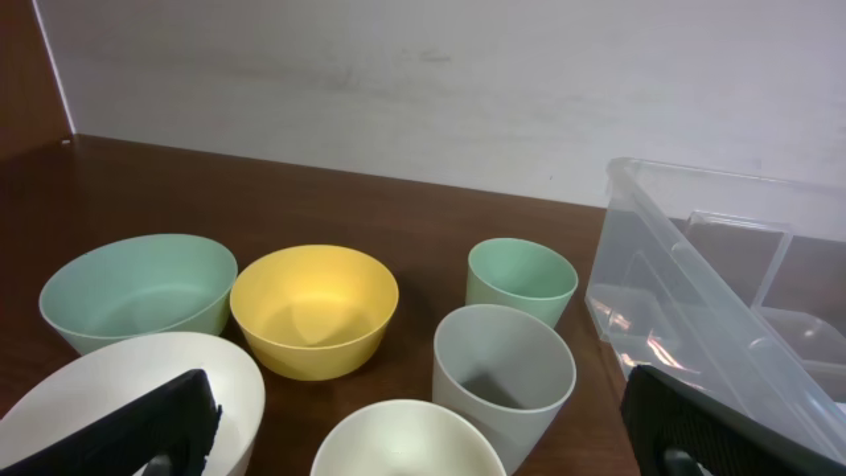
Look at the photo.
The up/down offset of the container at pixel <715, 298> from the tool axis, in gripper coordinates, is 4.8 centimeters down.
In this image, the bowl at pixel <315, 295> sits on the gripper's left.
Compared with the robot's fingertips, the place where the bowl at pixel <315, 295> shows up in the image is higher.
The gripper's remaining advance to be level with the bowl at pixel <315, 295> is 23.9 centimeters.
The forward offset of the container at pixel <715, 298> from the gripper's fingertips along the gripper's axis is 10.8 centimeters.
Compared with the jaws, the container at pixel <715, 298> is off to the right.
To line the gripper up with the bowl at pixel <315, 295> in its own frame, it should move 9.4 centimeters left and 13.4 centimeters down.
